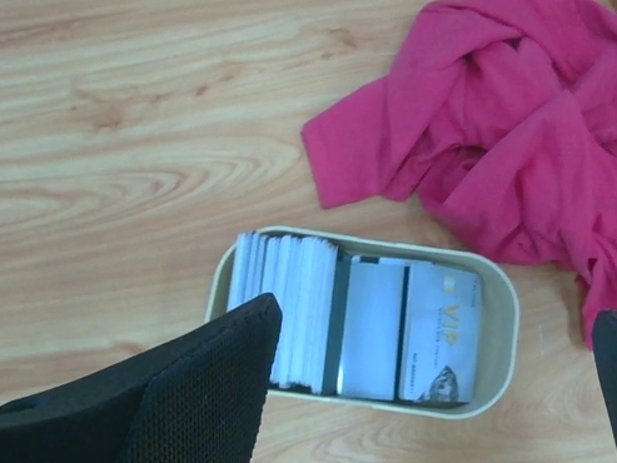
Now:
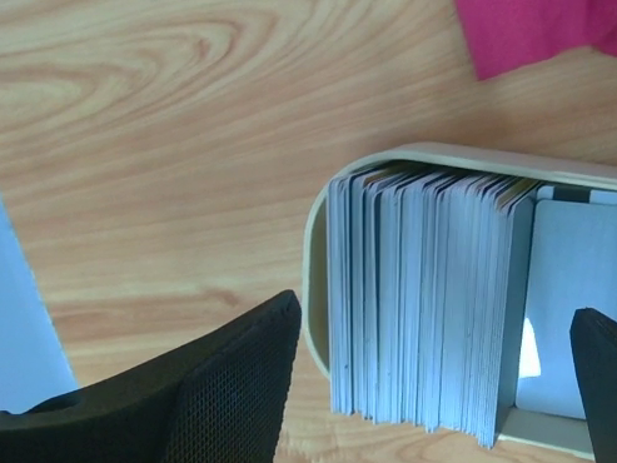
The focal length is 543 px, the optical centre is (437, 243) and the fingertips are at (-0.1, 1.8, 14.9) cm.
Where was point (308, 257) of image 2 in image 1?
[214, 292]
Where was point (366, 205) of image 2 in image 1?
[258, 247]
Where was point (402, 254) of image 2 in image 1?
[275, 281]
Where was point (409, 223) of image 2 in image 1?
[281, 258]
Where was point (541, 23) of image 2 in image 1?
[356, 182]
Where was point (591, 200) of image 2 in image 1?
[380, 263]
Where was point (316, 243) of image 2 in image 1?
[221, 281]
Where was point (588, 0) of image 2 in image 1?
[379, 173]
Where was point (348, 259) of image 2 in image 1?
[243, 284]
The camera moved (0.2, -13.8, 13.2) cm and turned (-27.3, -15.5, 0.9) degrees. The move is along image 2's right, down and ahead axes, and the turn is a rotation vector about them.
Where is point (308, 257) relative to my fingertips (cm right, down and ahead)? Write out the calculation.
Same point in image 1: (214, 292)
Lens distortion: small
With the camera's turn undone = (214, 292) rotated by (27.3, 15.5, -0.9) degrees = (364, 29)
Disparity in y = 29 - 257 = -228 px
Pixels from centre = 29 - 243 = -214 px
Depth = (focal length * move down - pixels from centre * move ahead) / disparity = (543 * (-13.8) - (-214) * 13.2) / (-228) = (-7493.4 - (-2824.8)) / (-228) = -4668.6 / (-228) = 20.5 cm
Right of the camera = (x - centre x) * depth / focal length = (308 - 437) * 20.5 / 543 = -4.9 cm
Down from the camera = (y - centre y) * depth / focal length = (257 - 243) * 20.5 / 543 = 0.5 cm
From the fingertips = (right, down, depth) - fingertips = (-4.9, 0.5, 20.5) - (-0.1, 1.8, 14.9) = (-4.8, -1.3, 5.6) cm
Between the fingers? no
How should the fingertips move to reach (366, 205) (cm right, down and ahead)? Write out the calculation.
Same point in image 1: (258, 247)
Lens distortion: small
With the camera's turn undone = (258, 247) rotated by (27.3, 15.5, -0.9) degrees = (400, -24)
Disparity in y = -24 - 205 = -229 px
Pixels from centre = -24 - 243 = -267 px
Depth = (focal length * move down - pixels from centre * move ahead) / disparity = (543 * (-13.8) - (-267) * 13.2) / (-229) = (-7493.4 - (-3524.4)) / (-229) = -3969 / (-229) = 17.3 cm
Right of the camera = (x - centre x) * depth / focal length = (366 - 437) * 17.3 / 543 = -2.3 cm
Down from the camera = (y - centre y) * depth / focal length = (205 - 243) * 17.3 / 543 = -1.2 cm
From the fingertips = (right, down, depth) - fingertips = (-2.3, -1.2, 17.3) - (-0.1, 1.8, 14.9) = (-2.2, -3.0, 2.4) cm
Between the fingers? no
